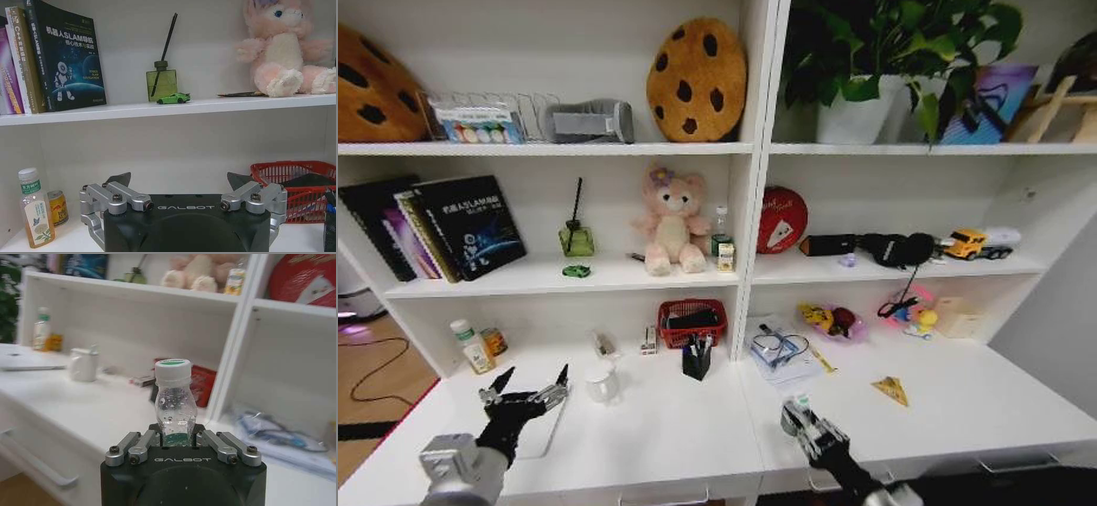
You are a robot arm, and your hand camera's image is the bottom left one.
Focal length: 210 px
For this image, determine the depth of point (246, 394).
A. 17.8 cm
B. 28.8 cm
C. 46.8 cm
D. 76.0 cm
D. 76.0 cm
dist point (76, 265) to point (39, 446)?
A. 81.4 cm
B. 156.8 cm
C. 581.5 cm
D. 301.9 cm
A. 81.4 cm
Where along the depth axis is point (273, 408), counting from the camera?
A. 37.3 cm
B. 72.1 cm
B. 72.1 cm
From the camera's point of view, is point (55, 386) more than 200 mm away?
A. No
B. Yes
B. Yes
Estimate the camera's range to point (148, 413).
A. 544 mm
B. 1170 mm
A. 544 mm
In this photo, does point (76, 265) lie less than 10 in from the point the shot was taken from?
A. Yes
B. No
B. No
